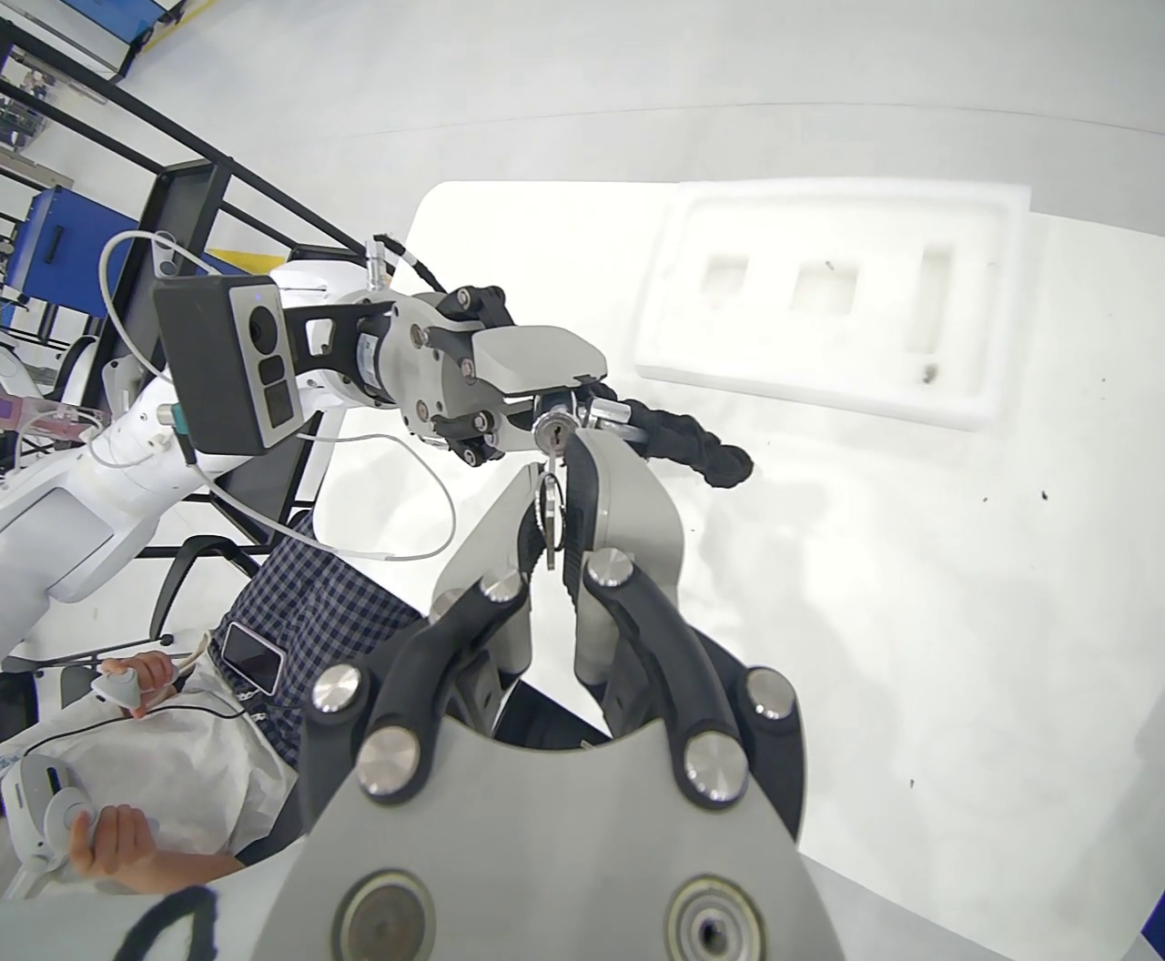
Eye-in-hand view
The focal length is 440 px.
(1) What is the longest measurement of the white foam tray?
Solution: 32.7 centimeters
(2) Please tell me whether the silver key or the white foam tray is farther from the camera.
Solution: The white foam tray
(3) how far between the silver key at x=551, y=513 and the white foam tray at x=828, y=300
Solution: 40.7 centimeters
